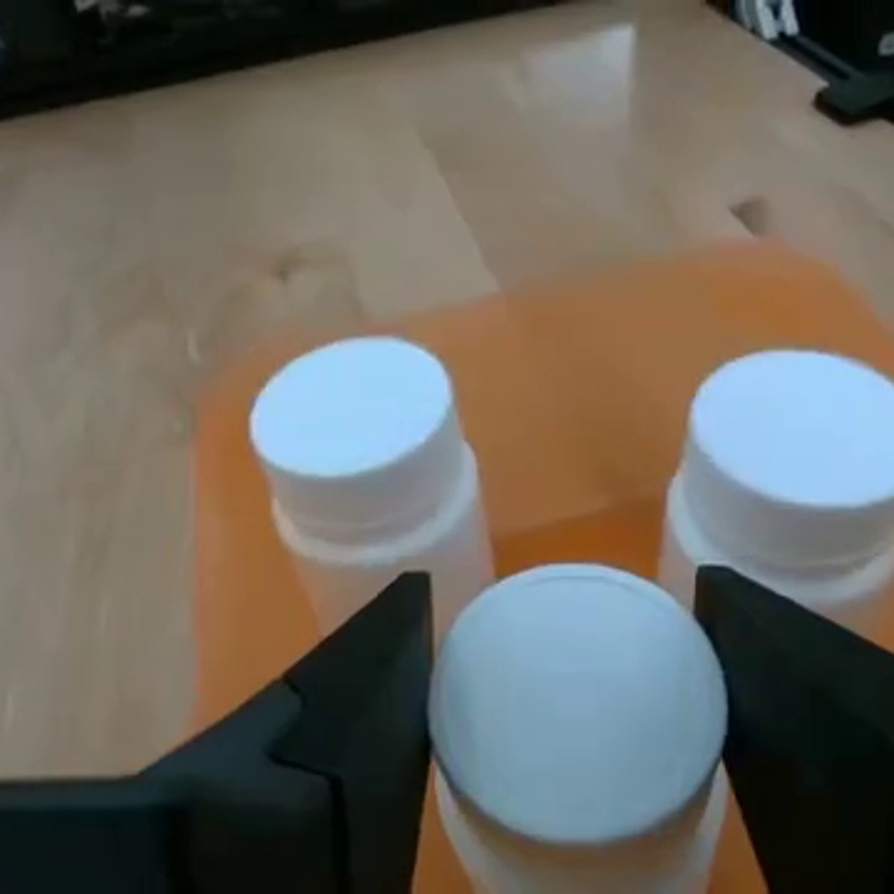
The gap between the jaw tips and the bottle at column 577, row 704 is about 1.0 inches.
